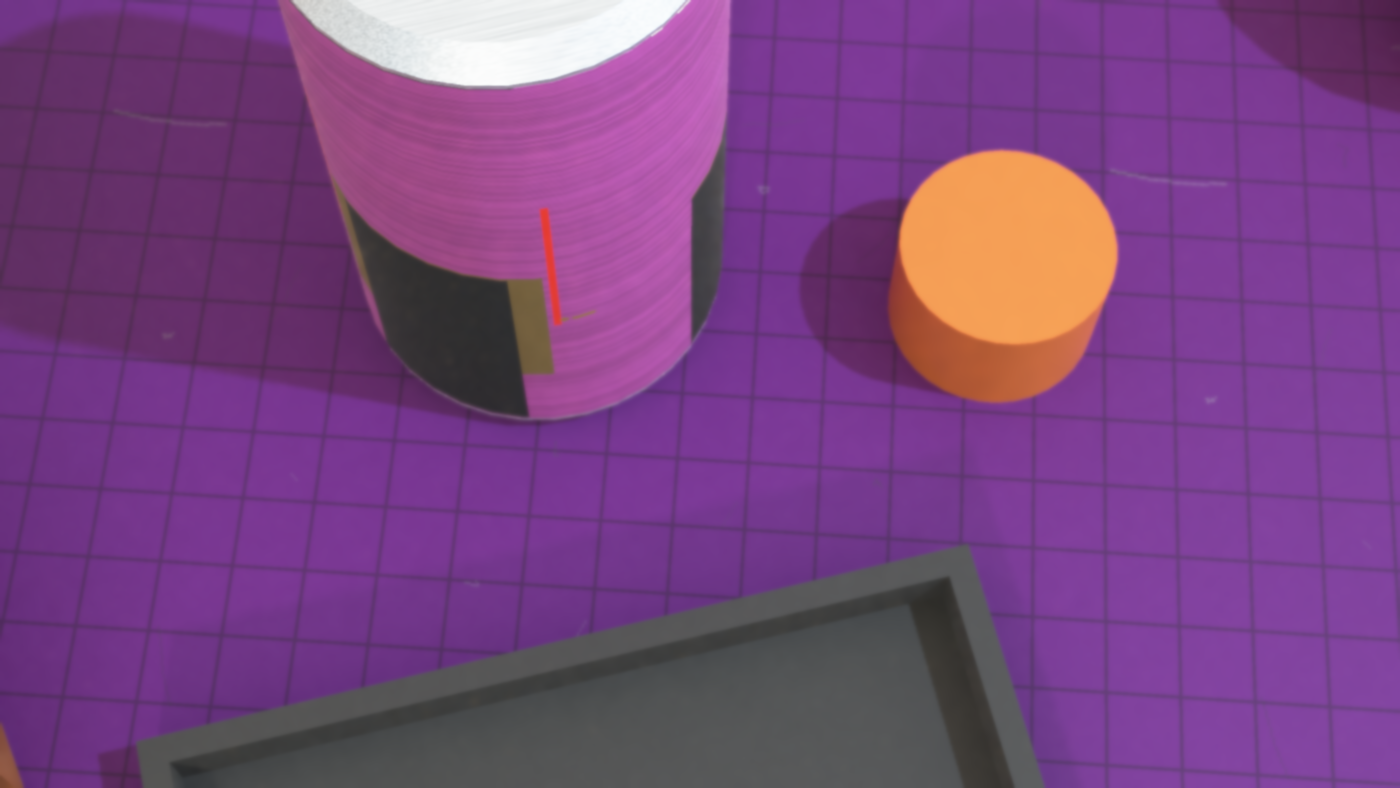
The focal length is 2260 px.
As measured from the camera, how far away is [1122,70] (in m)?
0.44

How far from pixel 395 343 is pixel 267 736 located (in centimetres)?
7.4

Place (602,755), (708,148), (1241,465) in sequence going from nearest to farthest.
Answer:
1. (708,148)
2. (602,755)
3. (1241,465)

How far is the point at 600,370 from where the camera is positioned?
15.27 inches

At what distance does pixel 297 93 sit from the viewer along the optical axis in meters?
0.43

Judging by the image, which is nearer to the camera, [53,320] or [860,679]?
[860,679]

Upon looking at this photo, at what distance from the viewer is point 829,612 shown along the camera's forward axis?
38.3 centimetres

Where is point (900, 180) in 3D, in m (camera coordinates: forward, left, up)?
(0.427, -0.038, 0.040)

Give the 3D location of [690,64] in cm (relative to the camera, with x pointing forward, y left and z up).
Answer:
(32.0, 0.1, 4.7)

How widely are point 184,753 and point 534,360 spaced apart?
8.6 centimetres

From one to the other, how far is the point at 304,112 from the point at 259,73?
0.01m

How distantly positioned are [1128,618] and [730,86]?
0.417 feet

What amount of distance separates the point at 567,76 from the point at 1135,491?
0.499 feet

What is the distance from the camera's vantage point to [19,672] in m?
0.39

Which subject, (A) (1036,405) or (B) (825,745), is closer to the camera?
(B) (825,745)

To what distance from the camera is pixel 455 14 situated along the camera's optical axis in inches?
11.72

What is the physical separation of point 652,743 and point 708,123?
10.7 cm

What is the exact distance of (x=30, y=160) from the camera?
1.403 feet

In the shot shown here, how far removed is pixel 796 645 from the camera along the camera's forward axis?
387mm

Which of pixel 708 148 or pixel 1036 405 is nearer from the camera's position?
pixel 708 148

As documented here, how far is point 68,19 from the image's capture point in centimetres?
44.0

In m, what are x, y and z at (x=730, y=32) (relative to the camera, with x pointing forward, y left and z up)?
(0.440, -0.006, 0.070)

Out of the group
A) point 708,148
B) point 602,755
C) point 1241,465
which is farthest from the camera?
point 1241,465
